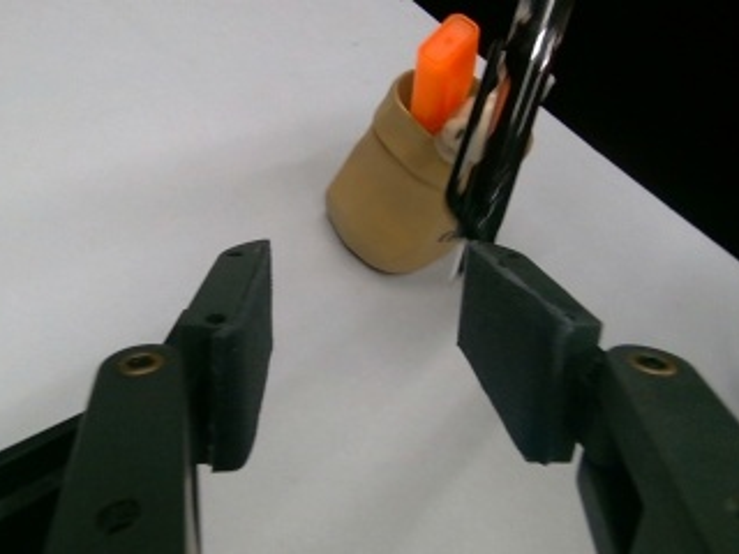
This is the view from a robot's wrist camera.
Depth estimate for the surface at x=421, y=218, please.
22.9 centimetres

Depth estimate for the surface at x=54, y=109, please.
23.9 centimetres

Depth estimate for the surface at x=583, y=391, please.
8.3 centimetres

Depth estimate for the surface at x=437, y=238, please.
23.9 centimetres

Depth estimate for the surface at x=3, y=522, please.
5.7 centimetres

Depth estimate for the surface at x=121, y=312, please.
19.3 centimetres

